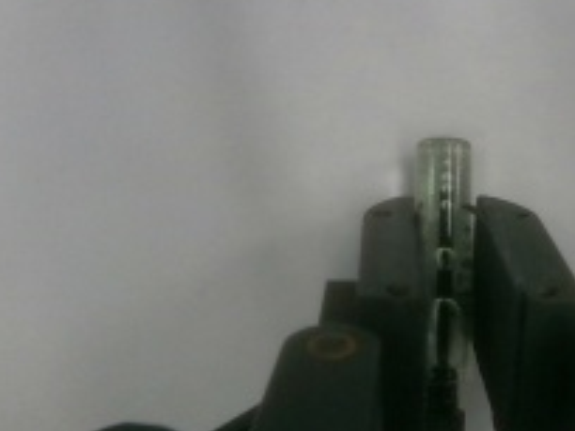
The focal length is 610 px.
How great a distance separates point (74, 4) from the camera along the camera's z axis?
5.06 inches

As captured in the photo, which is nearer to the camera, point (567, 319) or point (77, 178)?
point (567, 319)

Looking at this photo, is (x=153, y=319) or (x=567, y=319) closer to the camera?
(x=567, y=319)

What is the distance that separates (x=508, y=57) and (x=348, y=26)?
3.2 cm

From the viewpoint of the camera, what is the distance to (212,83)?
0.403 ft

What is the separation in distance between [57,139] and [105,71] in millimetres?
16

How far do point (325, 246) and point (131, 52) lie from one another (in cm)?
5.4

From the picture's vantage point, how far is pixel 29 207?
0.12 metres

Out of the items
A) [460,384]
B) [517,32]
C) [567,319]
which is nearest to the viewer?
[567,319]

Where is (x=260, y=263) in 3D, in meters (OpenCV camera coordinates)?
(-0.004, 0.009, 0.117)

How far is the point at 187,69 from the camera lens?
12.4 cm

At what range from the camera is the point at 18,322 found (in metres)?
0.12

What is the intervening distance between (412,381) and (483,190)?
2.00 inches

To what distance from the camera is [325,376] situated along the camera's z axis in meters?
0.06

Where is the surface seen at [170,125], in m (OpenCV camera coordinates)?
(-0.022, -0.017, 0.123)

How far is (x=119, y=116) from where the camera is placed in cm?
12.5

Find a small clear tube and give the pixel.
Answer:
[443, 170]

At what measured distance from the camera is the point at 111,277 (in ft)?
0.40
